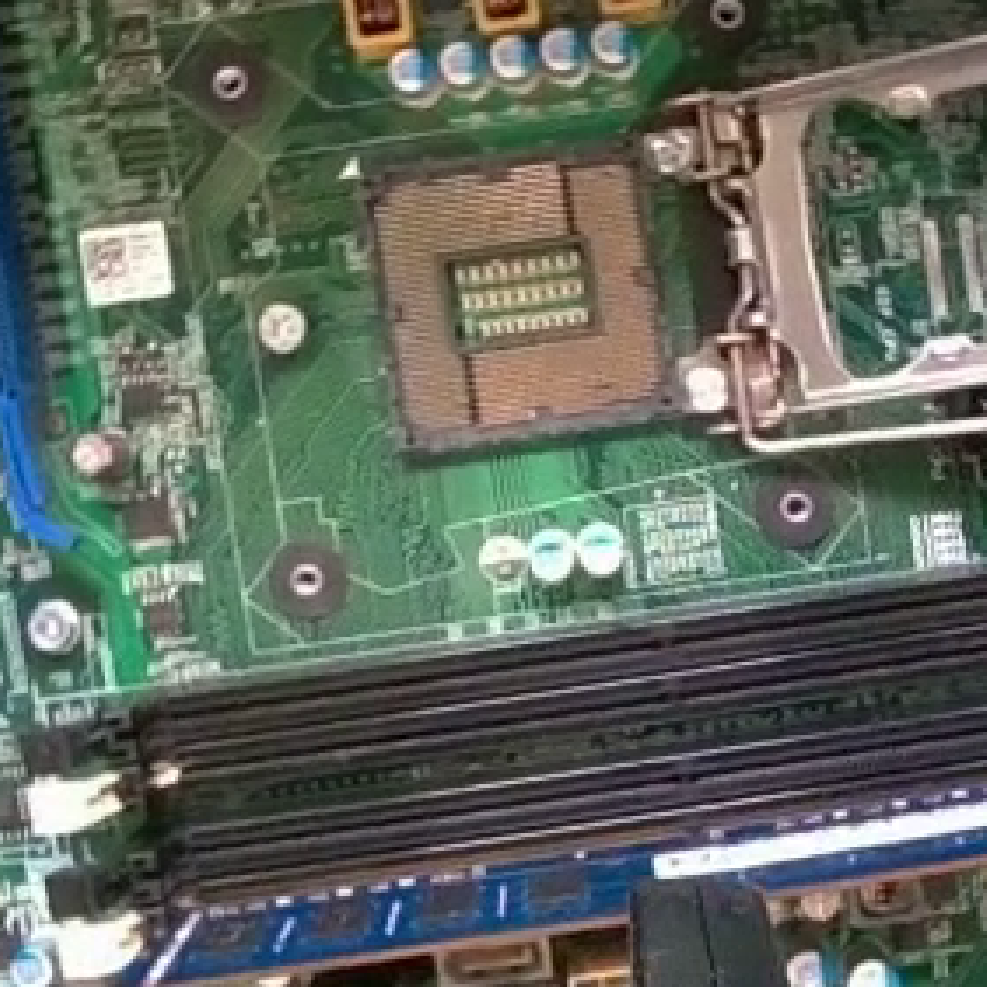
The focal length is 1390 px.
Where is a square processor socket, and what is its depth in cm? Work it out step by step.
Pixel: (516, 271)
Edges: (500, 164), (540, 431)
Span in pixels = √((540 - 500)² + (431 - 164)²) = 270 px
Actual span ≈ 4.0 cm
Distance from the camera = focal length × actual span / span in pixels = 1390 × 4.0 / 270 = 20.6 cm
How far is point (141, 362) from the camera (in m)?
0.208
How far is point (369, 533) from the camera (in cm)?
21.0
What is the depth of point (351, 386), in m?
0.209
